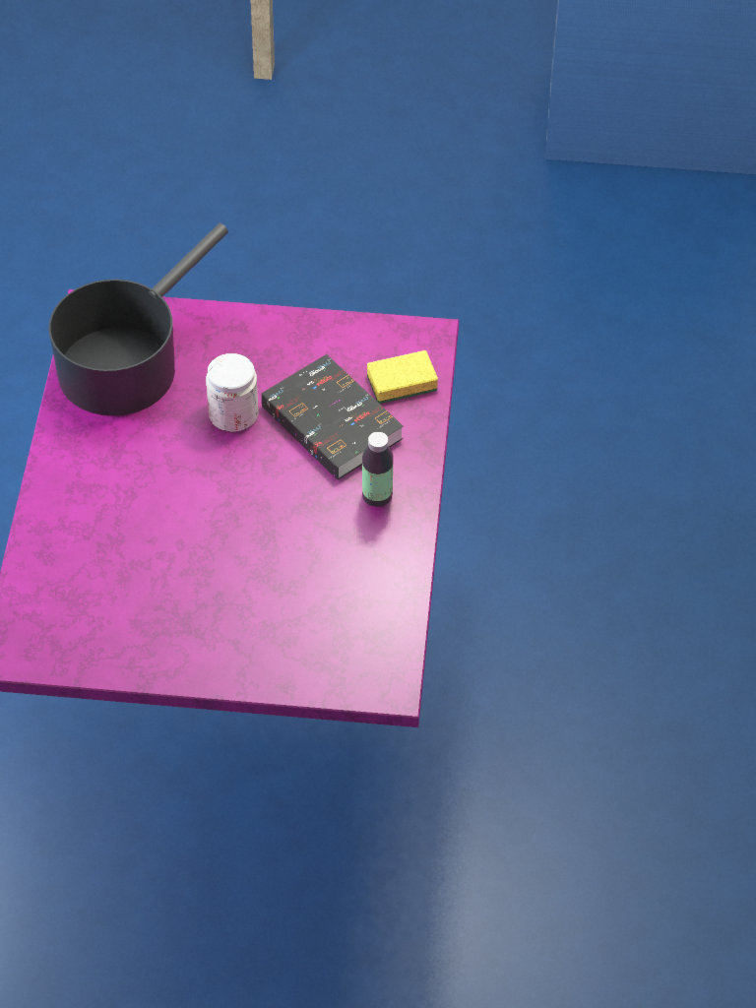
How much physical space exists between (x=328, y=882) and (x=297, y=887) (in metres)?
0.054

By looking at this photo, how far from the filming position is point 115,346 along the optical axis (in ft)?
12.699

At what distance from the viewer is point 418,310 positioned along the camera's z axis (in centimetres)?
488.9

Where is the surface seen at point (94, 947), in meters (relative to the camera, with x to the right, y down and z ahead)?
(-0.486, 0.760, 3.974)

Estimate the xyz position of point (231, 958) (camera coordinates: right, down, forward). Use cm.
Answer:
(-25.0, 77.6, 396.4)

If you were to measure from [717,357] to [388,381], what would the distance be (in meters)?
1.237

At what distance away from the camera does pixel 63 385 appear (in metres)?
3.787

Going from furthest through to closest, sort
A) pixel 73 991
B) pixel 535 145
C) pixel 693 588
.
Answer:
1. pixel 535 145
2. pixel 693 588
3. pixel 73 991

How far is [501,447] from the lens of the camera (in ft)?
15.297

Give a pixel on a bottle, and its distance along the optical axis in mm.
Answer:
(377, 471), 3601 mm

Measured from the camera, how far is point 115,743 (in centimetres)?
422.6

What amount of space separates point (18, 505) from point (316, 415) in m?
0.497

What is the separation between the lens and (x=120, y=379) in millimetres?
3711

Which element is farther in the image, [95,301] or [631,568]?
[631,568]

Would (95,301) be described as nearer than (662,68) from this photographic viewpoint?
Yes

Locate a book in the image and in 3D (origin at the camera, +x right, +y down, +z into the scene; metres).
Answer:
[330,414], at (-0.077, -0.144, 3.746)

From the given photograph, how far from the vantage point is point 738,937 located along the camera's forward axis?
13.115ft

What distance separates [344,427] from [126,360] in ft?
1.311

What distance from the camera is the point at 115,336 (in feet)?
12.744
